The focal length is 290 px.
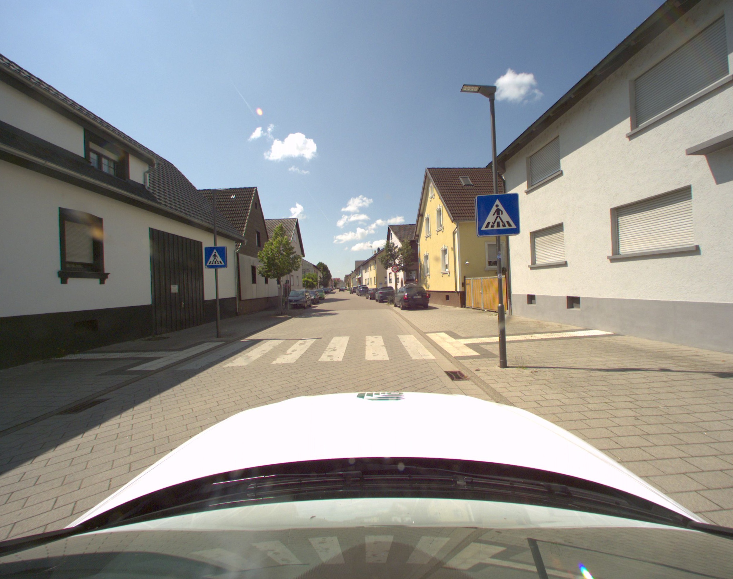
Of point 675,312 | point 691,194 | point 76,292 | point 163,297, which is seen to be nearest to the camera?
point 691,194

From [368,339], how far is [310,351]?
1.96m

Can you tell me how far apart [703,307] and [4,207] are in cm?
1478

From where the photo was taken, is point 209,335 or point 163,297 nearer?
point 209,335

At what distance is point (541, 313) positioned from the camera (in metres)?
10.3

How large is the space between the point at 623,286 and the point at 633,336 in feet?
4.13

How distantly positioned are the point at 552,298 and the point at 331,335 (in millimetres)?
7694

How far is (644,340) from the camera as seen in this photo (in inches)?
252

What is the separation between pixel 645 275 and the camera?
647 cm

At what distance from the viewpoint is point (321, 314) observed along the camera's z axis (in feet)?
57.8

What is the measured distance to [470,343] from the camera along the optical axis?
23.7ft

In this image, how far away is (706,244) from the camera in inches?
208

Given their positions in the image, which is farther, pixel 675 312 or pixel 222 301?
pixel 222 301

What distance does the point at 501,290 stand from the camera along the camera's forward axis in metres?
13.2

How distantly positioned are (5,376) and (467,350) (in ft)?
31.9

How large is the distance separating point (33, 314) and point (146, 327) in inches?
134

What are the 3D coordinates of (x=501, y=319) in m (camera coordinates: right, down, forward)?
(5.31, 1.17, 11.08)

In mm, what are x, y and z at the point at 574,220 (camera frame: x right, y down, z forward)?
(6406, -2087, 8528)

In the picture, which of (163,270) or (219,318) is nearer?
(163,270)

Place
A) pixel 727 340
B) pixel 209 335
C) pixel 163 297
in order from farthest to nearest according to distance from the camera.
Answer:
pixel 163 297 → pixel 209 335 → pixel 727 340

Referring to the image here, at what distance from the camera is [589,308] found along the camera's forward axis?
8149 millimetres

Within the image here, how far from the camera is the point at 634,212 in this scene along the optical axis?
22.2ft

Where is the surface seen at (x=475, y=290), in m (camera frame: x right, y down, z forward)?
(6.05, 0.08, 15.58)
